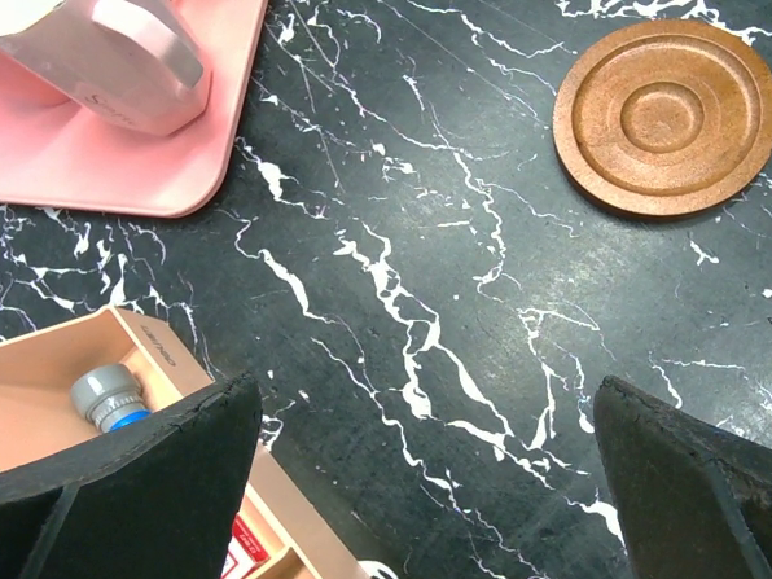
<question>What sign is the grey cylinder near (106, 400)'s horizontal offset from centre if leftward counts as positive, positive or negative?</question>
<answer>positive</answer>
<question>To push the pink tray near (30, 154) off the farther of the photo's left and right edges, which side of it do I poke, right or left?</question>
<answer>left</answer>
